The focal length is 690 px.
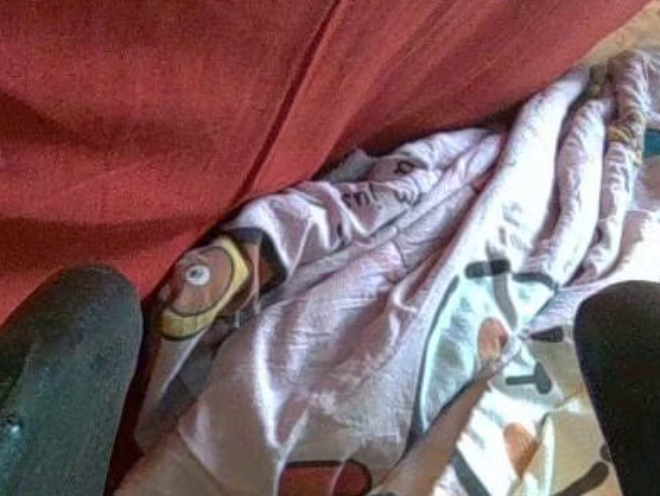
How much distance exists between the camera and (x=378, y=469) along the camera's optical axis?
0.387 m

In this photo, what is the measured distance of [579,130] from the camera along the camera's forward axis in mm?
634

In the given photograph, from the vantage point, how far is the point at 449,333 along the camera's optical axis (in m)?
0.419

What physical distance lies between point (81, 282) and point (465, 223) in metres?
0.386

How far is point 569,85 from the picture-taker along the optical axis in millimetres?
709

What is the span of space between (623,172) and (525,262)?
0.215 meters

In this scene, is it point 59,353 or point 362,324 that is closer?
point 59,353

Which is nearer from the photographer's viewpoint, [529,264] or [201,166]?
[201,166]

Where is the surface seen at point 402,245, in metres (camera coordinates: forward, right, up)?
(0.444, 0.046, 0.001)

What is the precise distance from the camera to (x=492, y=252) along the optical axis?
0.459 meters

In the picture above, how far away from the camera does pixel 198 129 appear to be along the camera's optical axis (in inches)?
9.08

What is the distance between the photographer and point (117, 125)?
0.194 meters

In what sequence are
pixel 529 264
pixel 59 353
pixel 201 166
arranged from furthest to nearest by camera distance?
pixel 529 264 > pixel 201 166 > pixel 59 353

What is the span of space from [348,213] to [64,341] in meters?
0.368

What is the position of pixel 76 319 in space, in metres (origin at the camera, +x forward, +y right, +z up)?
(0.082, -0.031, -0.009)

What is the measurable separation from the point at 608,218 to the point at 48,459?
0.567m

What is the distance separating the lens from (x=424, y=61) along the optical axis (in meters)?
0.402

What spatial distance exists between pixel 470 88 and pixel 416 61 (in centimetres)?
13.3

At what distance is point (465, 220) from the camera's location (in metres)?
0.463

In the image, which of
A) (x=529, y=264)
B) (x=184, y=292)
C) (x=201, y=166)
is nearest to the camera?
(x=201, y=166)

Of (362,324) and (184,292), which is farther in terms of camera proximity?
(362,324)

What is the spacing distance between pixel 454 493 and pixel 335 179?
242 mm

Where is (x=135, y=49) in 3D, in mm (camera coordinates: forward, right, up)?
(175, -50, 51)
